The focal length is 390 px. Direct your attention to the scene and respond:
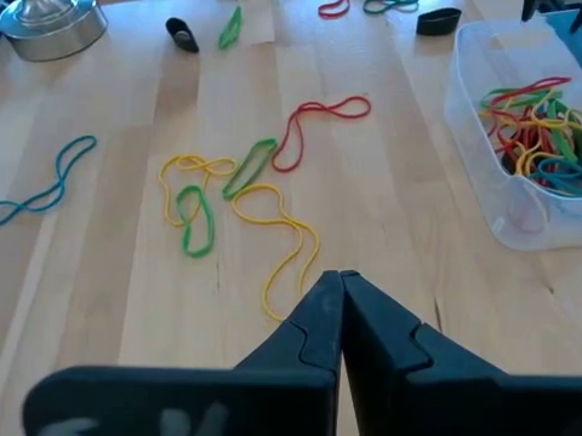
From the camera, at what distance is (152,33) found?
0.52 metres

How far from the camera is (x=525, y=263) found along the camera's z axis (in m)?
0.30

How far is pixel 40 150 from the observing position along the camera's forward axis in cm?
41.6

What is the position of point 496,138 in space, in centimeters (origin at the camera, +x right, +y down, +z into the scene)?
(19.6, -7.6, 37.3)

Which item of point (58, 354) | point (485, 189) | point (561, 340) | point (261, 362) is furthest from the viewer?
point (485, 189)

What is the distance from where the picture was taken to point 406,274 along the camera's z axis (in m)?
0.30

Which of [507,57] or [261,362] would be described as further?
[507,57]

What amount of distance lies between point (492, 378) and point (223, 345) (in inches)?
10.66

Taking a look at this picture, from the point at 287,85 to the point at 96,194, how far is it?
0.761ft

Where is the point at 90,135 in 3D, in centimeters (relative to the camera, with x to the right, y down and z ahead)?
(-21.7, -9.0, 42.3)

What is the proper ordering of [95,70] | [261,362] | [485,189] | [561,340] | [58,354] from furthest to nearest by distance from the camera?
[95,70] → [485,189] → [58,354] → [561,340] → [261,362]

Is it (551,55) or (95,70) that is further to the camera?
(95,70)

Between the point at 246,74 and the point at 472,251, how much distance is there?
313 millimetres

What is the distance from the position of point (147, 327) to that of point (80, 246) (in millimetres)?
106

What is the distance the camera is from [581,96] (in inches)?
15.60

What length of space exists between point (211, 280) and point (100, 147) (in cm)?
20.8

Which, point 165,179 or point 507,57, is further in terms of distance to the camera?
point 507,57

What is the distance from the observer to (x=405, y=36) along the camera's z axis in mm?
474

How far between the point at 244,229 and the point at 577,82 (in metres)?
0.38

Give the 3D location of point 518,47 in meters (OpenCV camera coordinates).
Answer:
(0.260, -0.195, 0.446)

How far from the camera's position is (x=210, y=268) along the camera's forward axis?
32.2 centimetres

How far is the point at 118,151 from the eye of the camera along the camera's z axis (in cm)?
40.5

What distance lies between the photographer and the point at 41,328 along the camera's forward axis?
0.996 ft
